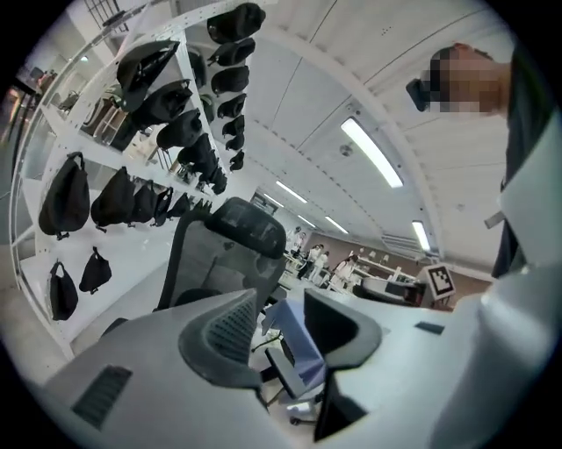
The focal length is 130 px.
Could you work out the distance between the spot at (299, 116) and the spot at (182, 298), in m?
2.725m
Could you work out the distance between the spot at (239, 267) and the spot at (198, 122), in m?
0.783m
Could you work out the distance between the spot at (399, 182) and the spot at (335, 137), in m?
1.279m
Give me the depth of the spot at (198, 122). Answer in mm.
532mm
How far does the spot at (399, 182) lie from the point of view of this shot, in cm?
147.9cm
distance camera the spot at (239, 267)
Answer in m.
0.569m
